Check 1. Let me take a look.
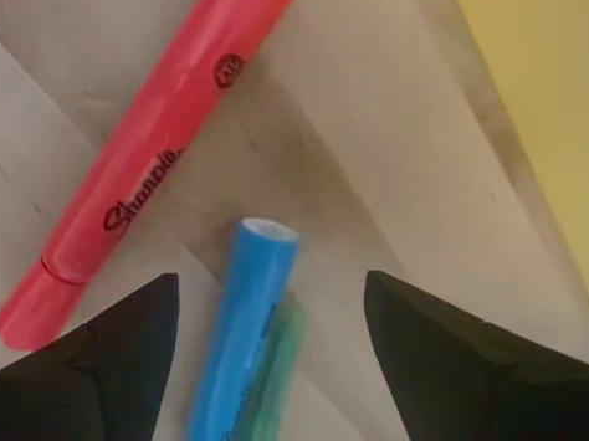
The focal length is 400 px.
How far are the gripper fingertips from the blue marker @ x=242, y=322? 16 mm
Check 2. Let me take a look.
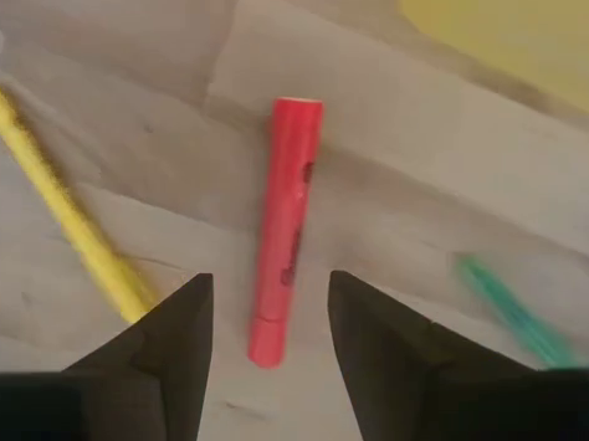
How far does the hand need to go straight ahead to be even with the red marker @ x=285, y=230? 53 mm
